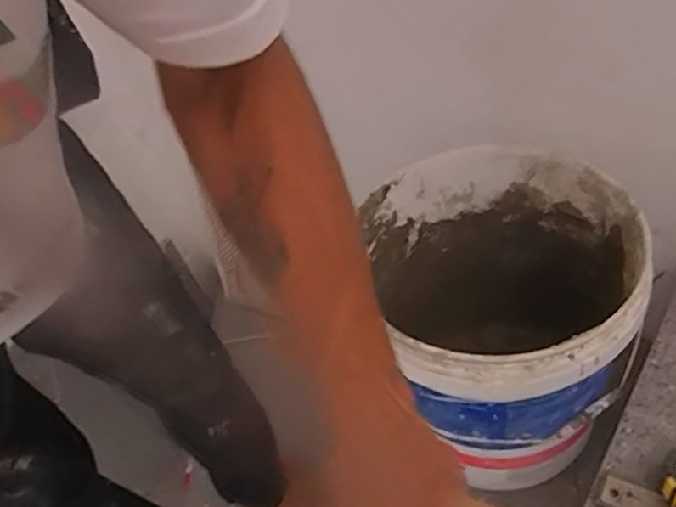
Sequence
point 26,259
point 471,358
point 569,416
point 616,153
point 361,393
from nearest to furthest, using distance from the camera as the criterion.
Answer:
point 26,259, point 361,393, point 471,358, point 569,416, point 616,153

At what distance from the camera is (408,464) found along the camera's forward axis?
1.161ft

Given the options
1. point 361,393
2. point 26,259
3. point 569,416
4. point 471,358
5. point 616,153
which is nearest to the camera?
point 26,259

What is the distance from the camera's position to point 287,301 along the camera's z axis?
1.137 ft

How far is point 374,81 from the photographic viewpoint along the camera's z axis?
857mm

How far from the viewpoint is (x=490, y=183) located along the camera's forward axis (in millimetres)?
742

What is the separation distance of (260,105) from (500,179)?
48.5cm

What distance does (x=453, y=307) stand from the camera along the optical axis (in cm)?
78.8

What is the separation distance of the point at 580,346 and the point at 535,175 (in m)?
0.27

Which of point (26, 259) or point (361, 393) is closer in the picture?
point (26, 259)

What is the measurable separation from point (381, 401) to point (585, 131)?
1.636 feet

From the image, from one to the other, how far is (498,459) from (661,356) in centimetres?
21.1

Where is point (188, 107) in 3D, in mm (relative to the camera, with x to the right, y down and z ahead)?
(-75, -74, 333)

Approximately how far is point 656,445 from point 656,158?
329mm

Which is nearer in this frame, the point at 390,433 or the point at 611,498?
the point at 390,433

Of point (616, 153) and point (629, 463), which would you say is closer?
point (629, 463)

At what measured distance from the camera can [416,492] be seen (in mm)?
353

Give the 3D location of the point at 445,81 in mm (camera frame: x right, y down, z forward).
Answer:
(139, -220, 797)

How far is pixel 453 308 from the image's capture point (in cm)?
78.7

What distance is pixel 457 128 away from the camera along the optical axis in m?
0.82

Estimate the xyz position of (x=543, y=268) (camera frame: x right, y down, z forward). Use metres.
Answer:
(0.256, 0.018, 0.745)

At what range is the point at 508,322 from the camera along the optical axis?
0.76 metres

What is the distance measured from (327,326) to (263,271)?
0.05 m
